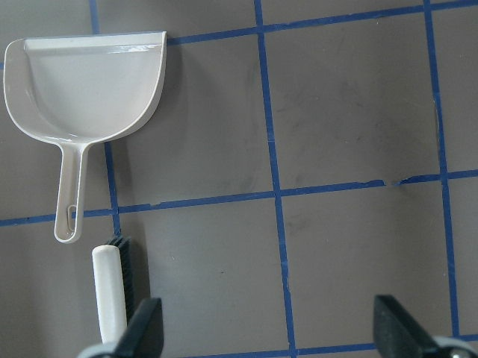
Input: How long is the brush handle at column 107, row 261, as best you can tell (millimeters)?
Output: 132
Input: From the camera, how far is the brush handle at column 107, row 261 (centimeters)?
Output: 46.8
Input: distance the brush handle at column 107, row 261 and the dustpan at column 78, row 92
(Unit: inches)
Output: 10.0
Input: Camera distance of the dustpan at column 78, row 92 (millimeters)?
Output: 516
